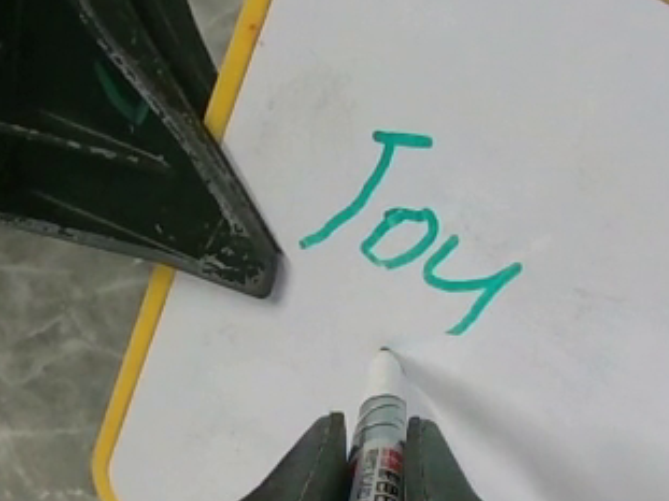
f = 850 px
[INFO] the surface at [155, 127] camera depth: 20.2 cm
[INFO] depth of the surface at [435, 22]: 17.6 cm
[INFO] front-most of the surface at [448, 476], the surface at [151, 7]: the surface at [448, 476]
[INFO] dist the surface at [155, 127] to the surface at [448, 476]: 12.1 cm
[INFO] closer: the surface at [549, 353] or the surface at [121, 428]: the surface at [549, 353]
